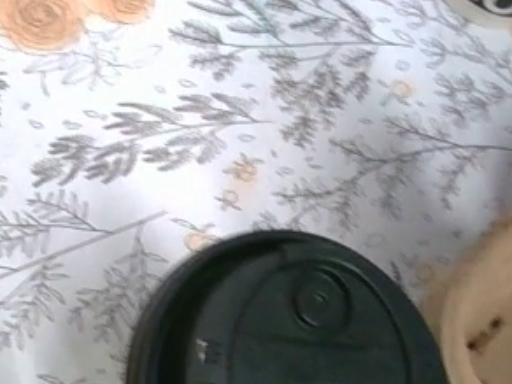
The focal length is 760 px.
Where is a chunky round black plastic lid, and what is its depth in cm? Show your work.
Location: (283, 327)
Opposite edges: (128, 366), (440, 366)
Size in the image = 440 - 128 = 312 px
Physical size ≈ 8.1 cm
Distance from the camera = focal length * physical size / size in the image = 760 * 8.1 / 312 = 19.7 cm
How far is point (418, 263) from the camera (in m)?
0.341
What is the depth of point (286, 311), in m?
0.189
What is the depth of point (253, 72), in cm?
35.3
